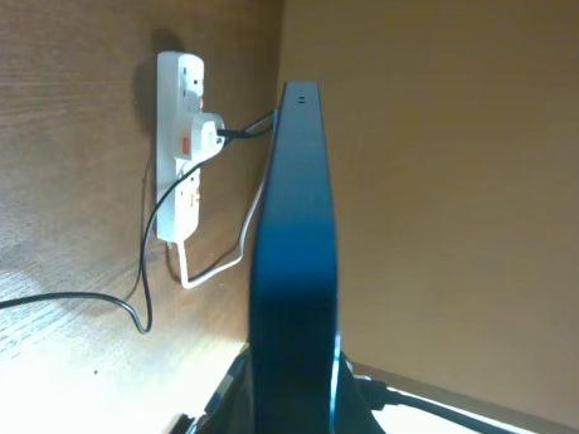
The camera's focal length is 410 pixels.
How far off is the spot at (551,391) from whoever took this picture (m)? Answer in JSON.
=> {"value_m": 0.796}
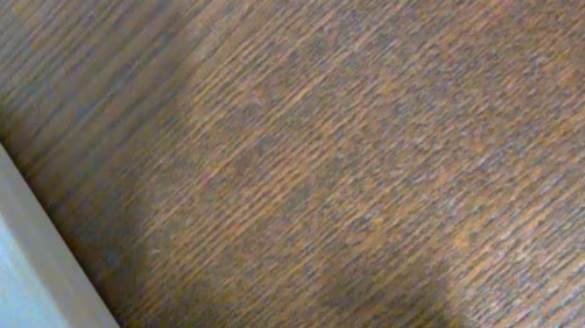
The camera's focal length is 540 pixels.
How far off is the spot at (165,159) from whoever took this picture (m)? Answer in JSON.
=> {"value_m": 0.129}
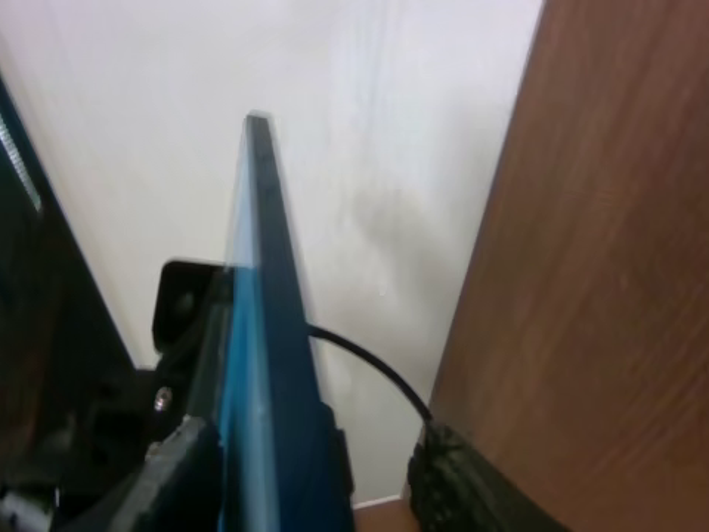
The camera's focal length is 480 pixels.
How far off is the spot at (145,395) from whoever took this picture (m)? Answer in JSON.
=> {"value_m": 0.171}
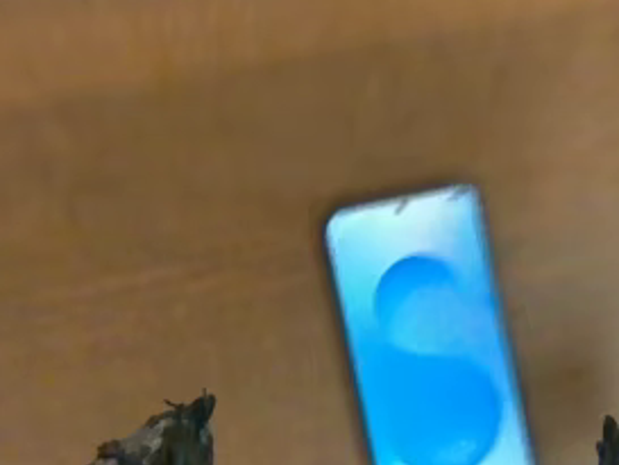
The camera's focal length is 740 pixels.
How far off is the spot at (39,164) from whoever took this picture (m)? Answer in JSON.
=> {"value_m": 0.327}
